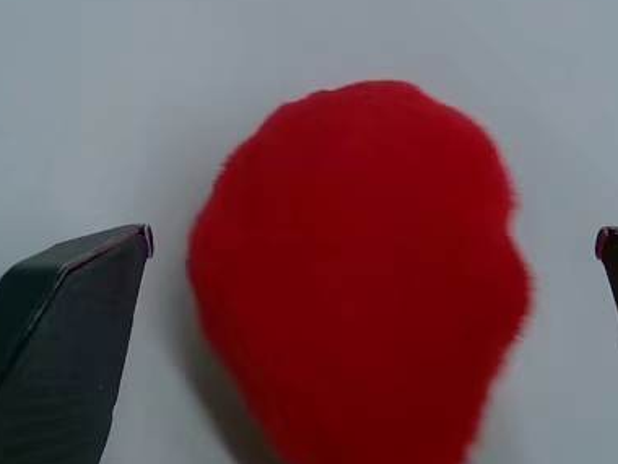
i need the depth for the surface at (347, 406)
Report lengths in cm.
10.0
i need the depth for the surface at (83, 279)
Report lengths in cm.
7.8
i need the depth for the surface at (238, 463)
Report lengths in cm.
11.8
i need the depth for the surface at (210, 450)
Report lengths in cm.
11.8
i need the depth for the surface at (291, 399)
Report lengths in cm.
10.1
i need the depth for the surface at (384, 212)
Report lengths in cm.
11.0
